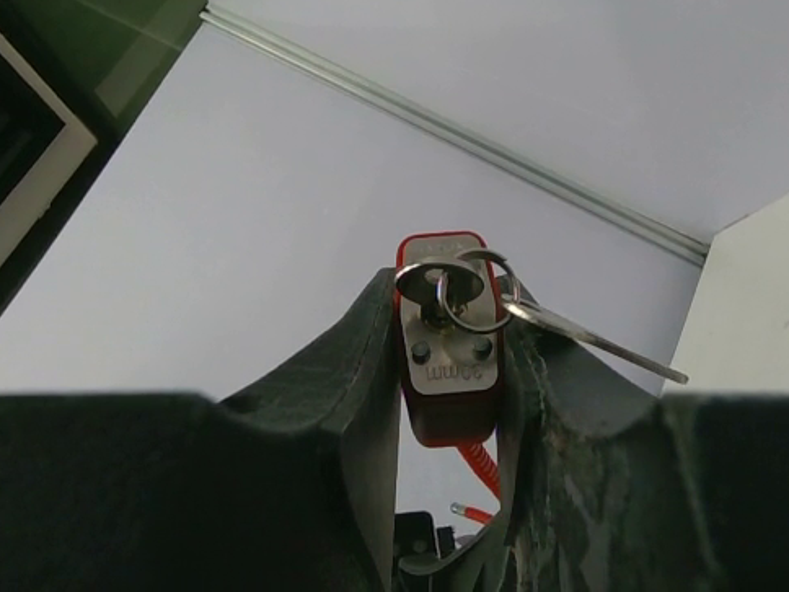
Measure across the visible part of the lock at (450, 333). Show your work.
Actual size: about 3.9 cm
Opposite edges: (450, 232), (450, 444)
Size in pixels = 444 - 232 = 212 px
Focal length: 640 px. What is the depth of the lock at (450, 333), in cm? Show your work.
Distance = focal length * actual size / size in pixels = 640 * 3.9 / 212 = 11.8 cm
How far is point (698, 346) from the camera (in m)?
0.87
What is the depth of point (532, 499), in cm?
8.1
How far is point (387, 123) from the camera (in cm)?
107.6
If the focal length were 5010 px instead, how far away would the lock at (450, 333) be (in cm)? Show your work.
Distance = focal length * actual size / size in pixels = 5010 * 3.9 / 212 = 92.2 cm
